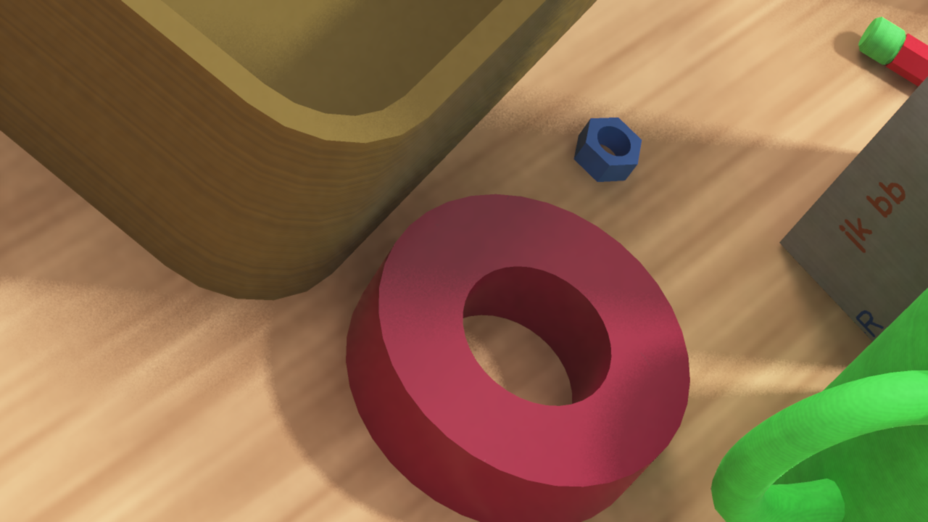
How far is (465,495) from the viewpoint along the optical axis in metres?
0.41

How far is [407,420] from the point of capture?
40.7 centimetres

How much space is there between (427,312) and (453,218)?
2.5 cm

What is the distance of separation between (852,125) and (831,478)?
0.12 meters

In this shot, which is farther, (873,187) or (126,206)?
(873,187)

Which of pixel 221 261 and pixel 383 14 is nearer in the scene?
pixel 221 261

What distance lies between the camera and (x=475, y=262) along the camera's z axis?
0.43m

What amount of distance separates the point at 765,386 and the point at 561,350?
0.05 metres

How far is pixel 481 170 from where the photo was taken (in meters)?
0.47

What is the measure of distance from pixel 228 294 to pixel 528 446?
67 millimetres

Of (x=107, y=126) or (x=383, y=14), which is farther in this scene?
(x=383, y=14)

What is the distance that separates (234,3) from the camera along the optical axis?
0.46 meters

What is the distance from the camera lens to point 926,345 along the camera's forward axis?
403mm

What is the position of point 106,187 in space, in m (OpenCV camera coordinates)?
(-0.069, -0.014, 0.417)

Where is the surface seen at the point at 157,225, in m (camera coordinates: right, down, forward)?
(-0.059, -0.007, 0.416)

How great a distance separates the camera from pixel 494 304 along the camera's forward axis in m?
0.44

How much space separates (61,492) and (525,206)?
0.11 m

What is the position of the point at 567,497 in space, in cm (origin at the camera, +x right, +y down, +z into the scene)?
(2.0, 4.5, 41.0)

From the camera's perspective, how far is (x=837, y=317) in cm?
48.4

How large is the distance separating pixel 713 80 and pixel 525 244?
0.10m

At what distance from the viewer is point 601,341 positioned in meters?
0.43
